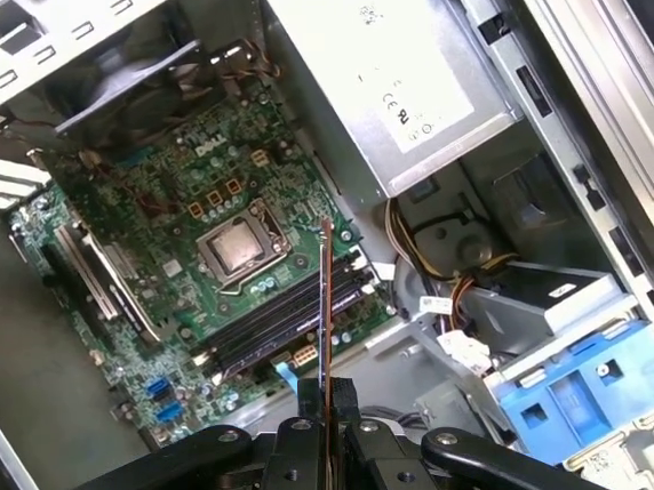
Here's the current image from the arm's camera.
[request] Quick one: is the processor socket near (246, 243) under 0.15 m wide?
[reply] Yes
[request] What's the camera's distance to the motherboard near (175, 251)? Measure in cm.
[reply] That's 38.0 cm.
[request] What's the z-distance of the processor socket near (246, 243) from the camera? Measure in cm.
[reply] Somewhere near 37.4 cm.
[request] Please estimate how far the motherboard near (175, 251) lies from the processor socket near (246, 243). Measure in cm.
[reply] That's roughly 6.1 cm.
